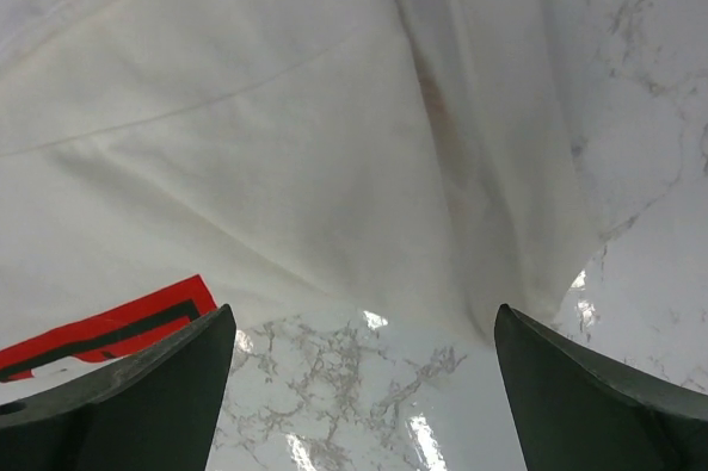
1. Report fingertip-to-cloth at column 232, row 129 range.
1. 0.098 m
2. 0.167 m
3. 0.283 m
4. 0.058 m
1
